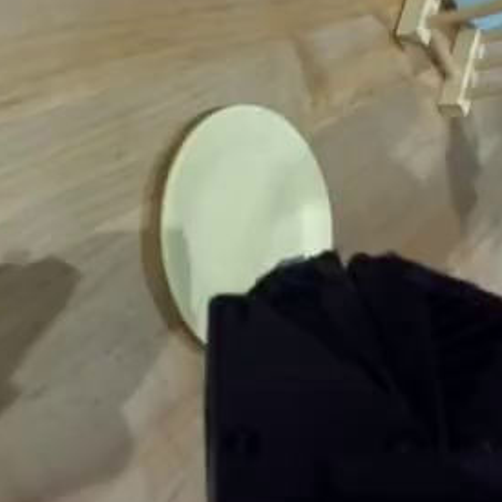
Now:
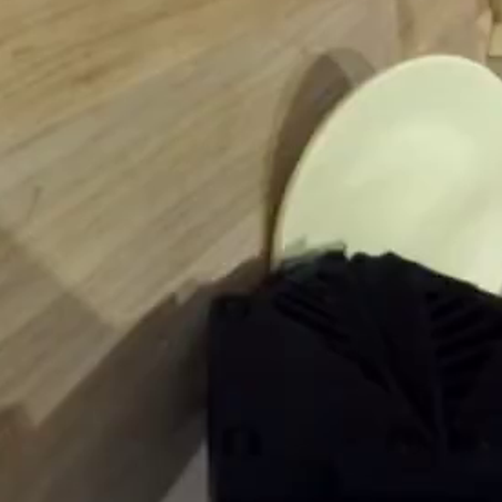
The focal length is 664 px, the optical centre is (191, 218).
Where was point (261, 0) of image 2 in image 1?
[150, 62]
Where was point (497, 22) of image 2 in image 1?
[445, 77]
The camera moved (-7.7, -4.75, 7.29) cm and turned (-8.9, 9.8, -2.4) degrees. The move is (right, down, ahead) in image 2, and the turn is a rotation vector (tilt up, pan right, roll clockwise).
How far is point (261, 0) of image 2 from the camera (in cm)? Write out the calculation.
Match in image 1: (150, 62)
Lens distortion: small
Without the rotation = (150, 62) rotated by (8.9, -9.8, 2.4) degrees = (38, -62)
Shift in x = 38 − 261 = -223 px
Pixels from centre = 38 − 191 = -153 px
Depth = (focal length × move right − pixels from centre × move ahead) / shift = (664 × (-7.7) − (-153) × 7.29) / (-223) = (-5112.8 − (-1115.37)) / (-223) = -3997.43 / (-223) = 17.9 cm
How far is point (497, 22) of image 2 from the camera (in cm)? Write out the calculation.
Match in image 1: (445, 77)
Lens distortion: small
Without the rotation = (445, 77) rotated by (8.9, -9.8, 2.4) degrees = (337, -17)
Shift in x = 337 − 497 = -160 px
Pixels from centre = 337 − 191 = 146 px
Depth = (focal length × move right − pixels from centre × move ahead) / shift = (664 × (-7.7) − 146 × 7.29) / (-160) = (-5112.8 − 1064.34) / (-160) = -6177.14 / (-160) = 38.6 cm
